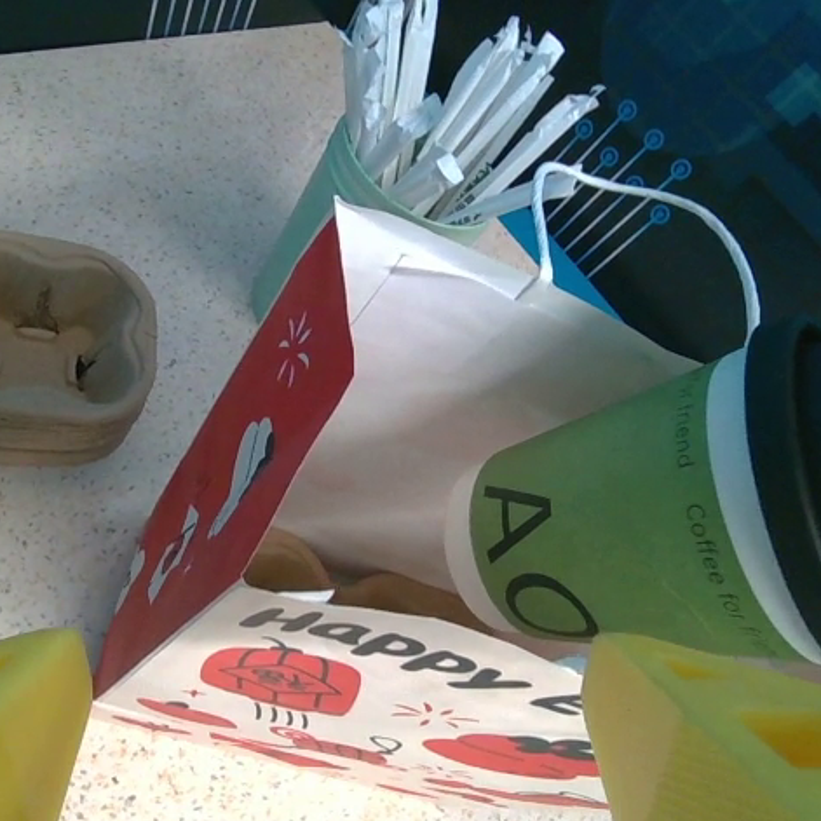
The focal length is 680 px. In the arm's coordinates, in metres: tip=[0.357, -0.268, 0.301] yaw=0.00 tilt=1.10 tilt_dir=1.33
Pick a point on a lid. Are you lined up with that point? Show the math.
Lid: pixel (811, 384)
Where the gripper would land if lowered straight down: (74, 789)
Offset right in the picture: about 0.105 m
Offset up in the picture: about 0.066 m
Picture right, in the arm's axes = (cos(yaw), sin(yaw)) = (cos(0.00), sin(0.00)) = (1.000, 0.000)
Picture up, in the arm's axes = (-sin(yaw), cos(yaw)) = (0.000, 1.000)
Move = offset right * picture right + offset up * picture up = 0.105 * (1.000, 0.000) + 0.066 * (0.000, 1.000) = (0.105, 0.066) m
New position = tip + move = (0.357, -0.268) + (0.105, 0.066) = (0.462, -0.202) m
Distance to move = sqrt(0.105^2 + 0.066^2) = 0.124 m
Lined up (within 0.02 m)? 0.124 >= 0.02, so no
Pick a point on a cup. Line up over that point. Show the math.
Cup: pixel (703, 515)
Where the gripper would land if lowered straight down: (74, 789)
Offset right in the picture: about 0.093 m
Offset up in the picture: about 0.043 m
Picture right, in the arm's axes = (cos(yaw), sin(yaw)) = (cos(0.00), sin(0.00)) = (1.000, 0.000)
Picture up, in the arm's axes = (-sin(yaw), cos(yaw)) = (0.000, 1.000)
Move = offset right * picture right + offset up * picture up = 0.093 * (1.000, 0.000) + 0.043 * (0.000, 1.000) = (0.093, 0.043) m
New position = tip + move = (0.357, -0.268) + (0.093, 0.043) = (0.450, -0.225) m
Distance to move = sqrt(0.093^2 + 0.043^2) = 0.102 m
Lined up already (within 0.02 m)? 0.102 >= 0.02, so no
